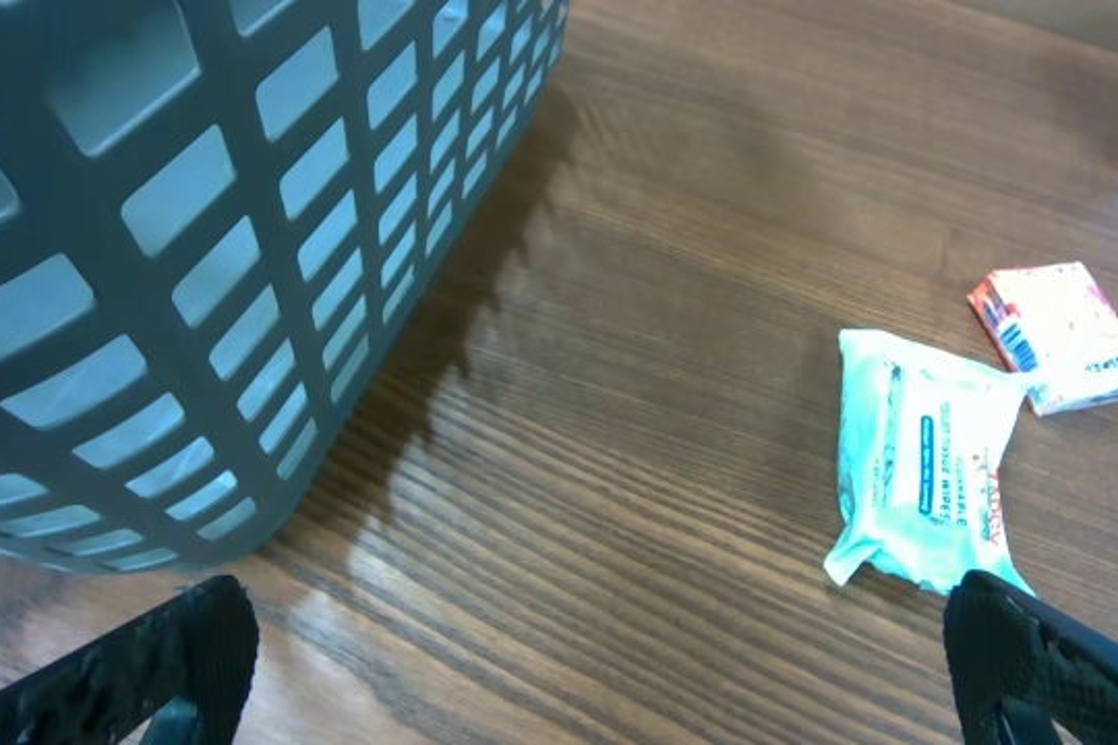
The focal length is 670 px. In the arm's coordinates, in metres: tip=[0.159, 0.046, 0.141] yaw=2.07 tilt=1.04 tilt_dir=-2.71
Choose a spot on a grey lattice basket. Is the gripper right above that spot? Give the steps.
Grey lattice basket: at (222, 158)
Where the gripper would land: (542, 726)
Offset right in the picture ≈ -0.075 m
Offset up in the picture ≈ 0.081 m
Picture right, in the arm's axes = (cos(yaw), sin(yaw)) = (cos(2.07), sin(2.07)) = (-0.479, 0.878)
Picture up, in the arm's axes = (-sin(yaw), cos(yaw)) = (-0.878, -0.479)
Move = offset right · picture right + offset up · picture up = -0.075 · (-0.479, 0.878) + 0.081 · (-0.878, -0.479) = (-0.035, -0.105) m
New position = tip + move = (0.159, 0.046) + (-0.035, -0.105) = (0.124, -0.059) m
Length of the move = √((-0.035)² + (-0.105)²) = 0.111 m
Lined up (within 0.02 m)? 0.111 ≥ 0.02, so no
